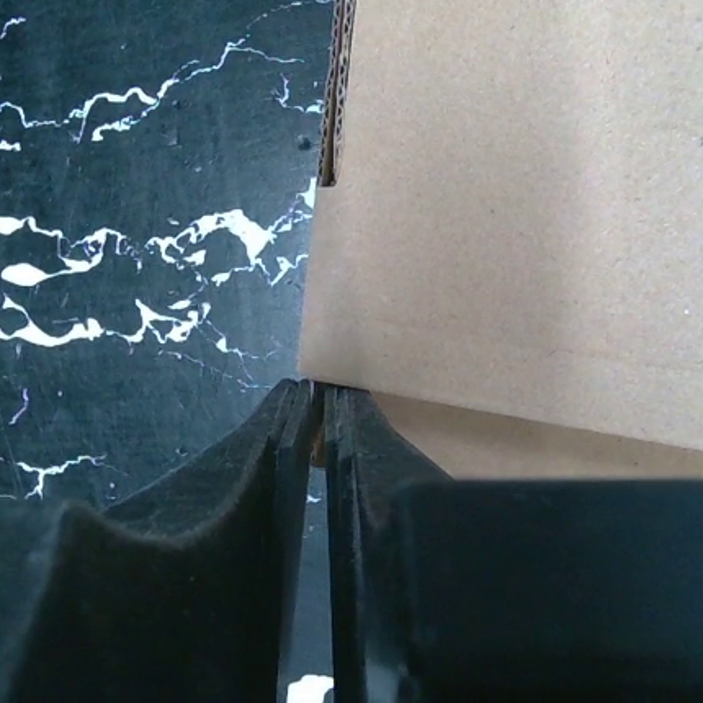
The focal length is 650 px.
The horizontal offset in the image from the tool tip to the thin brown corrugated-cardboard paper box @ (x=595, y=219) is 2 inches to the right.
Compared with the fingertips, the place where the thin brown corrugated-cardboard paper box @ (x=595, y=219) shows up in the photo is higher.
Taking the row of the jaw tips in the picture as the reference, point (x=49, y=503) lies below it.
